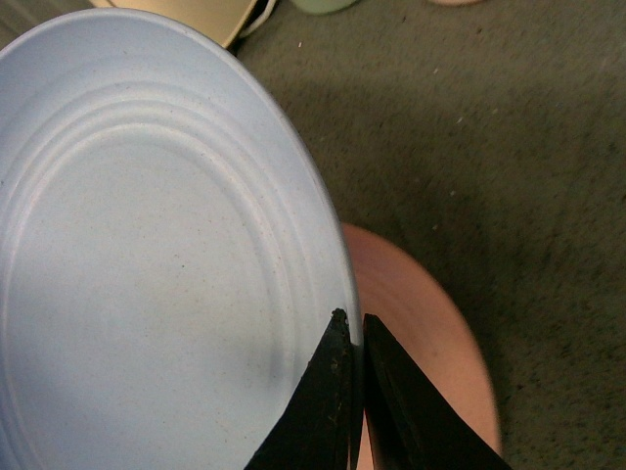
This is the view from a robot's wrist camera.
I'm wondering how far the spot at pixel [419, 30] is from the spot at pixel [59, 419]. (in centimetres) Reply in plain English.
The straight-line distance between the spot at pixel [59, 419] and the spot at pixel [419, 30] is 34.0 cm.
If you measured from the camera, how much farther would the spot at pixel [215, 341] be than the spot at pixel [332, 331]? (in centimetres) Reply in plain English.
The distance from the camera to the spot at pixel [215, 341] minus the distance to the spot at pixel [332, 331] comes out to 4.1 cm.
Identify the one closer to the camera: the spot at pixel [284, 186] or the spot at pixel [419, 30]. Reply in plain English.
Looking at the spot at pixel [284, 186] and the spot at pixel [419, 30], what sits nearer the lens is the spot at pixel [284, 186].
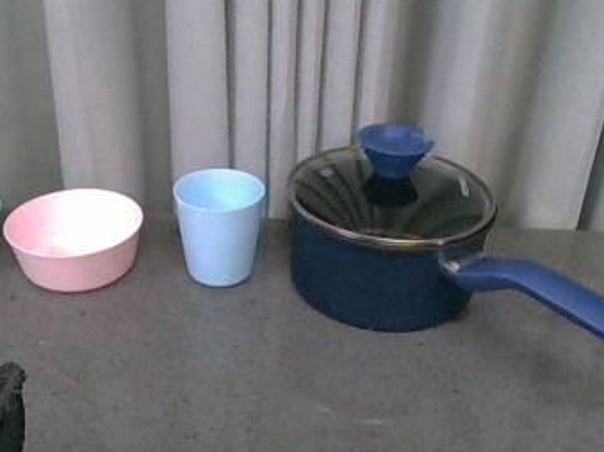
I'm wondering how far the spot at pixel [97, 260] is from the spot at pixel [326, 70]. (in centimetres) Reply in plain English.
The straight-line distance between the spot at pixel [326, 70] and the spot at pixel [97, 260] is 25.3 cm.
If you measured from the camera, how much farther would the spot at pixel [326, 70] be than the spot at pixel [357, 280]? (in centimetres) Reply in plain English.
The distance from the camera to the spot at pixel [326, 70] minus the distance to the spot at pixel [357, 280] comes out to 8.3 cm.
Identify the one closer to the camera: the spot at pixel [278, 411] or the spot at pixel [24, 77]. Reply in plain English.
Looking at the spot at pixel [278, 411] and the spot at pixel [24, 77], what sits nearer the lens is the spot at pixel [278, 411].
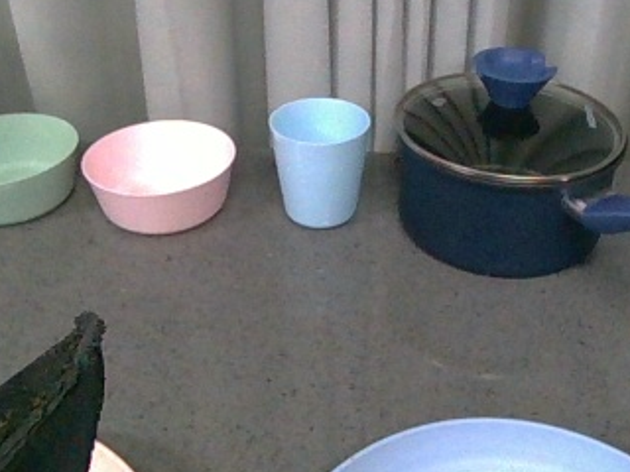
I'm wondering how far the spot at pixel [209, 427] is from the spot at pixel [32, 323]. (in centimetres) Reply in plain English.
The straight-line distance between the spot at pixel [32, 323] and the spot at pixel [209, 427] is 15.3 cm.
